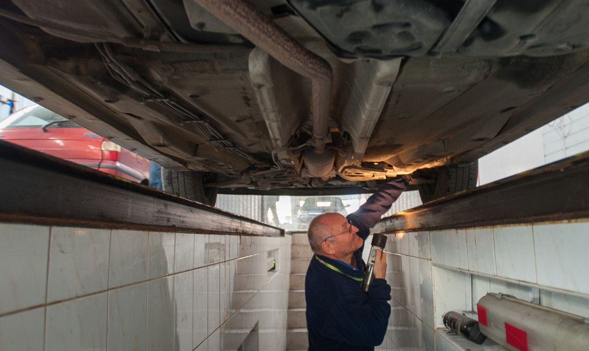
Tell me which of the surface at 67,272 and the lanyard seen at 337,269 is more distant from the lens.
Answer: I'd go with the lanyard seen at 337,269.
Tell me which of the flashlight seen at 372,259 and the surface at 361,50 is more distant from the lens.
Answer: I'd go with the flashlight seen at 372,259.
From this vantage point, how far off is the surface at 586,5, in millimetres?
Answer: 1401 millimetres or so.
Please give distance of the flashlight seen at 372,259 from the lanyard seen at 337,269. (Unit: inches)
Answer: Straight line: 6.6 inches.
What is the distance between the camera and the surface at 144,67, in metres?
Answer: That's 1.804 metres.
